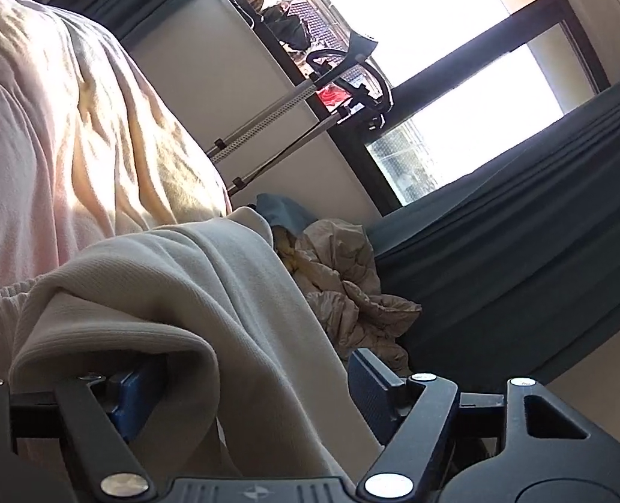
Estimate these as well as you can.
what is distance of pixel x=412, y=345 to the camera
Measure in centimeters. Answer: Roughly 191 centimeters.
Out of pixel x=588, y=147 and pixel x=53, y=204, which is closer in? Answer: Pixel x=53, y=204 sits closer.
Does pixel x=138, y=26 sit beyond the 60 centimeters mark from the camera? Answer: Yes.
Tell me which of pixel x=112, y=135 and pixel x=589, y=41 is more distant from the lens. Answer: That's pixel x=589, y=41.
